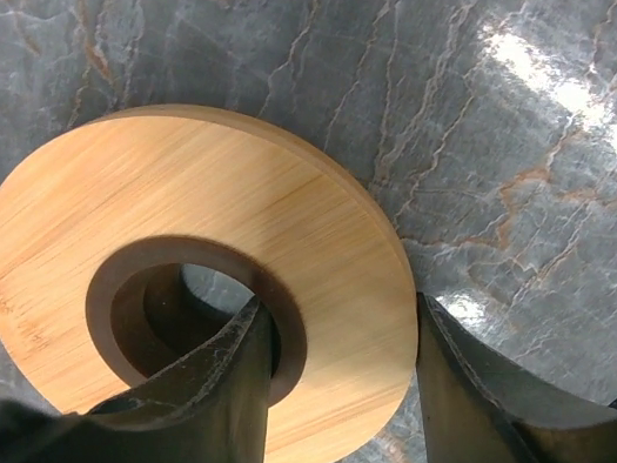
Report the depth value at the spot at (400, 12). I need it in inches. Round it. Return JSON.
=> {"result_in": 5}
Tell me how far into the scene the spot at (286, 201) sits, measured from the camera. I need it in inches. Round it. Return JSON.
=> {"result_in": 5}
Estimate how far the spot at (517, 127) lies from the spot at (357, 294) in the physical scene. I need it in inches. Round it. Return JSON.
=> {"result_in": 2}
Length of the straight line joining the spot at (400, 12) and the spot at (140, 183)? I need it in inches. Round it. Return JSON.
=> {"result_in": 3}
